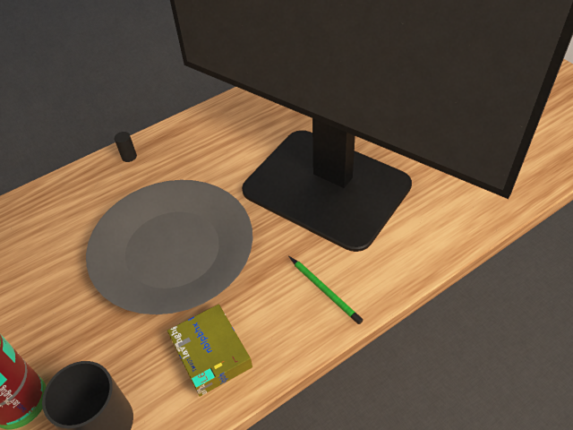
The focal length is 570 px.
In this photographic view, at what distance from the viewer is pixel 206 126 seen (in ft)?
3.20

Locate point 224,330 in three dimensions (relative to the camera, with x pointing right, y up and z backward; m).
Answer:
(-0.076, -0.141, -0.701)

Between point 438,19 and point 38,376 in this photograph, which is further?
point 38,376

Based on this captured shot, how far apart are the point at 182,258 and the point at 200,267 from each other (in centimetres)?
3.2

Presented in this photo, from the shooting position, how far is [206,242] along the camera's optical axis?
81.5 cm

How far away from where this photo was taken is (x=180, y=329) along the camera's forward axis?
70.5cm

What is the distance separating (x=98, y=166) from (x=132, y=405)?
414mm

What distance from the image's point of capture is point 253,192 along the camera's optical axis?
86.3 cm

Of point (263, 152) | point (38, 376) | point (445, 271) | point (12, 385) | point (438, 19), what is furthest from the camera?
point (263, 152)

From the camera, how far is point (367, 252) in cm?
79.6

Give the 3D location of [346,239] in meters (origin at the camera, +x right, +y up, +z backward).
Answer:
(0.084, -0.034, -0.799)

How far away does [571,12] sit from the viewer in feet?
1.61

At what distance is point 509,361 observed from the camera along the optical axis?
1316mm

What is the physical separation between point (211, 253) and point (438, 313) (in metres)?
0.79

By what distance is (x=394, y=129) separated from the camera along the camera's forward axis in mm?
703

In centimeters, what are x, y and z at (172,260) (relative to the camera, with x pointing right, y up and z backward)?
(-15.9, -6.3, -79.8)

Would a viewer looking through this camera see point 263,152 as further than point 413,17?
Yes

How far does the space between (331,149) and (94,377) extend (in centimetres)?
42.9

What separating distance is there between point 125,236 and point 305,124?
0.35 m

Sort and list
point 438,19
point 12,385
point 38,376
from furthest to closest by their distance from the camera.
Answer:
point 38,376
point 12,385
point 438,19

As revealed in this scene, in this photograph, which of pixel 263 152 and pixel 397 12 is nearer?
pixel 397 12

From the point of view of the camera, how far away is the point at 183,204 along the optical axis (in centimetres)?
85.7

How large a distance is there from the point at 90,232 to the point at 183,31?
0.32 metres
